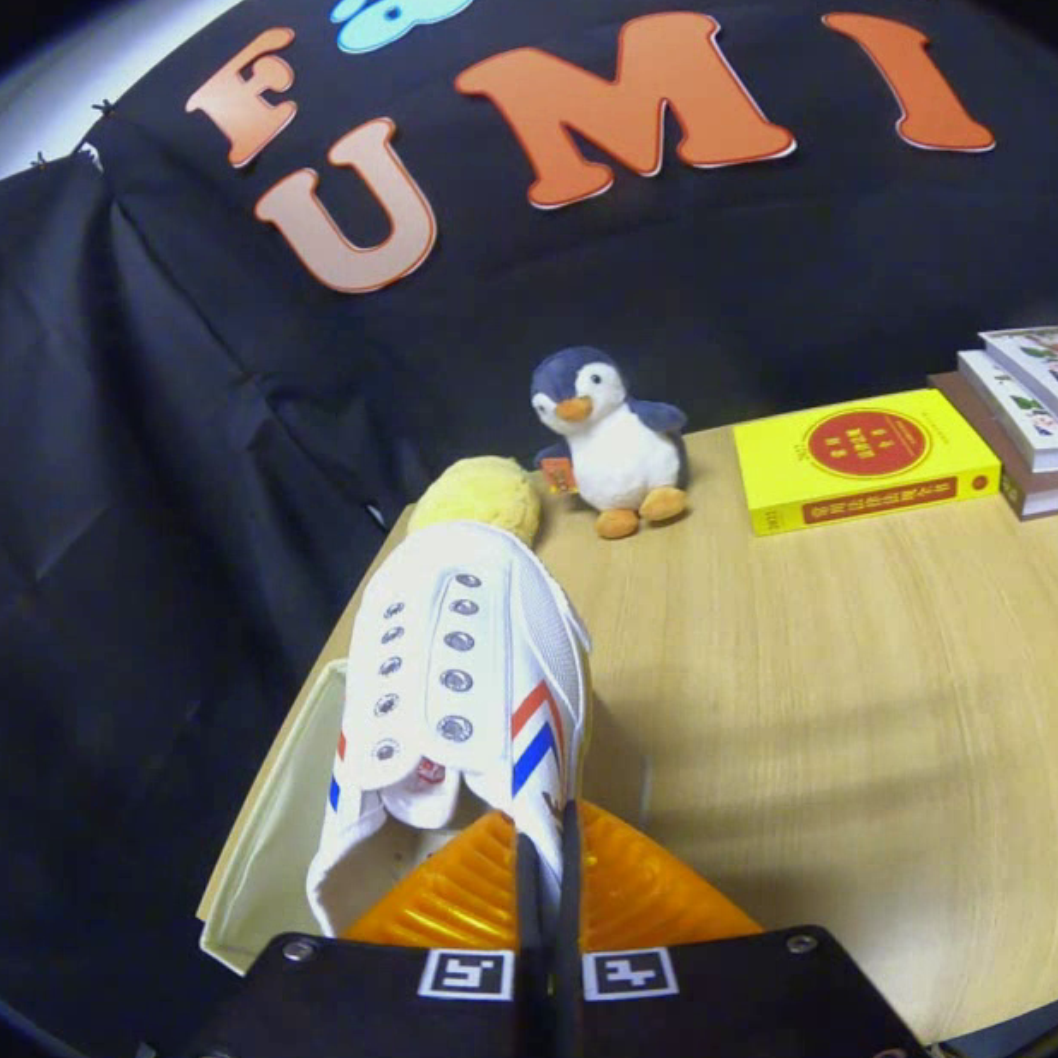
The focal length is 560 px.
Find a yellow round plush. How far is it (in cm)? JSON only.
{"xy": [480, 492], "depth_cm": 60.5}
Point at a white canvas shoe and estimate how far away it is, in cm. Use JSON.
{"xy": [471, 641], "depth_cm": 16.1}
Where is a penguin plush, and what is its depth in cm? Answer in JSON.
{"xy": [617, 432], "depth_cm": 56.4}
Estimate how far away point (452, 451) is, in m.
1.011
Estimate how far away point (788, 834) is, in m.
0.299
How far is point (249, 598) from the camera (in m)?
0.985
